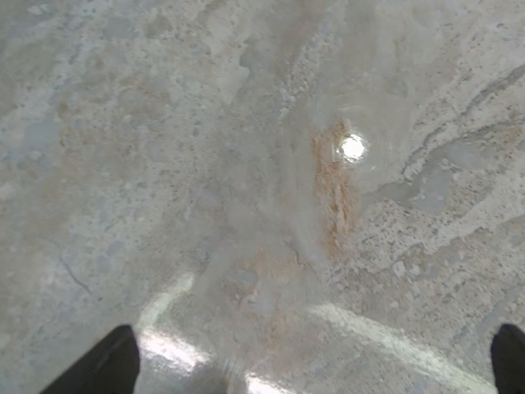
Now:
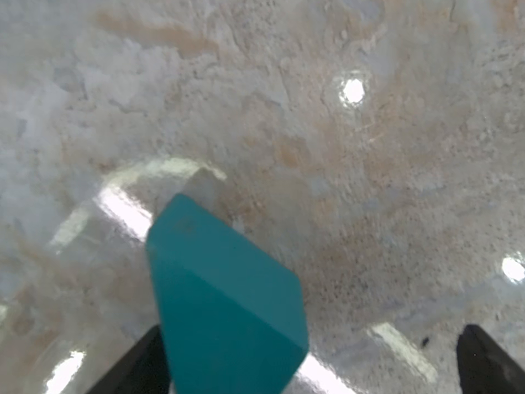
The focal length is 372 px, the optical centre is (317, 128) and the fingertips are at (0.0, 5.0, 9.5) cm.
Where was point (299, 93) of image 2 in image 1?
[220, 341]
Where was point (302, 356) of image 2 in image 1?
out of view
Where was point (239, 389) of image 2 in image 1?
out of view
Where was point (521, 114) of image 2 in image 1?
[362, 300]
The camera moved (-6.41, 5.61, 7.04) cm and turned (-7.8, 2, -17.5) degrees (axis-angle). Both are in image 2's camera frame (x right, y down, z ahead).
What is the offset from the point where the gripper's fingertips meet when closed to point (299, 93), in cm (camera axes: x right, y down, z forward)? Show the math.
In image 1: (220, 341)
Lens distortion: small, but non-square pixels can throw off triangulation
Depth by eye ≈ 10.0 cm
Right of the camera = (x − centre x) × depth ÷ focal length = (299 − 317) × 10.0 ÷ 372 = -0.5 cm
Down from the camera = (y − centre y) × depth ÷ focal length = (93 − 128) × 10.0 ÷ 372 = -0.9 cm
Offset = (right, down, depth) − fingertips = (-0.5, -0.9, 10.0) − (0.0, 5.0, 9.5) = (-0.5, -5.9, 0.5) cm
If I closed now, would that point be between the fingertips? no
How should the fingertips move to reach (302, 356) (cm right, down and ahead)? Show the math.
In image 1: out of view, so can't triangulate
Depth by eye ≈ 7.6 cm
Right of the camera ≈ -0.3 cm
Down from the camera ≈ 4.4 cm
Offset = (right, down, depth) − fingertips = (-0.3, 4.4, 7.6) − (0.0, 5.0, 9.5) = (-0.3, -0.6, -1.9) cm
If I closed now, would that point be between the fingertips? maybe
